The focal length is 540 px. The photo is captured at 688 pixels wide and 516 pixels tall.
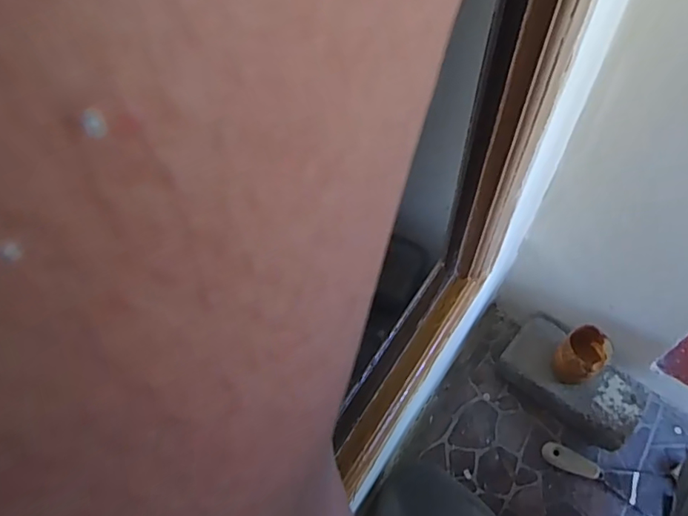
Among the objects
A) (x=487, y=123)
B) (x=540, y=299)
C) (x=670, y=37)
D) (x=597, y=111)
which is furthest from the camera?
(x=540, y=299)

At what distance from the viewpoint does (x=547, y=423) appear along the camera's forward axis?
2.637ft

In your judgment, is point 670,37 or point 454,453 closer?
point 670,37

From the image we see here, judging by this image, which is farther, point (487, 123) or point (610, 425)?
point (610, 425)

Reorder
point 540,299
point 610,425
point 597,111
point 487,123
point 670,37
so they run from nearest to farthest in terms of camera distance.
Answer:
point 487,123
point 670,37
point 597,111
point 610,425
point 540,299

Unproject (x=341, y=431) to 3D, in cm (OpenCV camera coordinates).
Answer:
(-0.1, 15.8, 49.6)

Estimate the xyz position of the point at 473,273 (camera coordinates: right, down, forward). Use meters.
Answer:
(0.140, 0.016, 0.572)

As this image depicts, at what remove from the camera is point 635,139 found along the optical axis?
524mm

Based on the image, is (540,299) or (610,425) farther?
(540,299)

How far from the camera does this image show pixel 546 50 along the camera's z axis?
1.069 feet

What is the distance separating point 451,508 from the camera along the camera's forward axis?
2.036 ft

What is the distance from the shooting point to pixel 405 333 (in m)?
0.543

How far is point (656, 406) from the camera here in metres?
0.814

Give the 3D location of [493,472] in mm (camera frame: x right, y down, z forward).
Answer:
(219, 312, 775)

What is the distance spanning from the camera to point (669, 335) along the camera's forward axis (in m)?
0.709

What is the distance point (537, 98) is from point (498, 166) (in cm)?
7.1

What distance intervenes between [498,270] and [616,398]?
251 millimetres

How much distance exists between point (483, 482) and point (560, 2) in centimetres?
66.6

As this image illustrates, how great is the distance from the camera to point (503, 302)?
884 mm

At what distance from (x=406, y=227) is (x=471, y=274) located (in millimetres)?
349

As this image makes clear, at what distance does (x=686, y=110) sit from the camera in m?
0.480

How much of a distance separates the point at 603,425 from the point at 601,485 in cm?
9.2

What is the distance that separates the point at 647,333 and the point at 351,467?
49.4 cm
